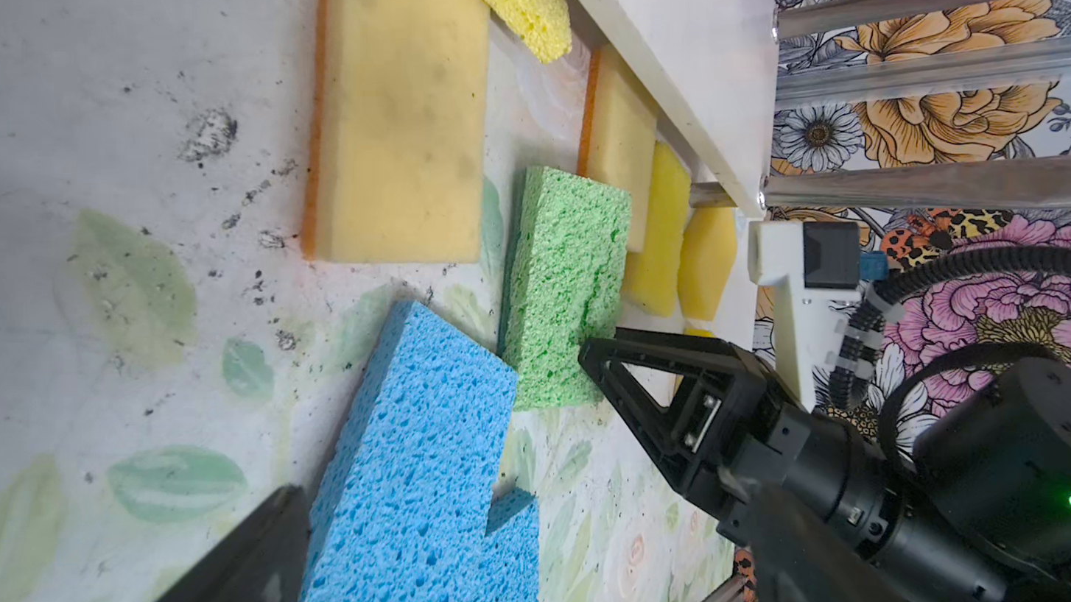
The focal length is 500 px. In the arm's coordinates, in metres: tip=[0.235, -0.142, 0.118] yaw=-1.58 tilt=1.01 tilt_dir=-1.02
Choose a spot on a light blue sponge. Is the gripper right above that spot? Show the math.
Light blue sponge: pixel (415, 497)
Going straight down, the gripper lands at: (249, 404)
Gap right in the picture ≈ 0.048 m
Gap up in the picture ≈ -0.041 m
Picture right, in the arm's axes = (cos(yaw), sin(yaw)) = (cos(-1.58), sin(-1.58)) = (-0.009, -1.000)
Picture up, in the arm's axes = (-sin(yaw), cos(yaw)) = (1.000, -0.009)
Move = gap right * picture right + gap up * picture up = 0.048 * (-0.009, -1.000) + (-0.041) * (1.000, -0.009) = (-0.041, -0.048) m
Goal = tip + move = (0.235, -0.142) + (-0.041, -0.048) = (0.194, -0.190) m
Length of the move = sqrt((-0.041)^2 + (-0.048)^2) = 0.063 m
Lined up (within 0.02 m)? 0.063 >= 0.02, so no
